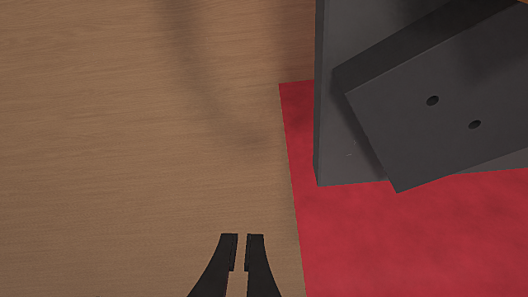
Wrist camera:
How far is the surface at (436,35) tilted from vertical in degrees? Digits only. 0
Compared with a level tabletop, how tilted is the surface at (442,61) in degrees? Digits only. 0
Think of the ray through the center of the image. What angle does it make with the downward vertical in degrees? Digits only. 43
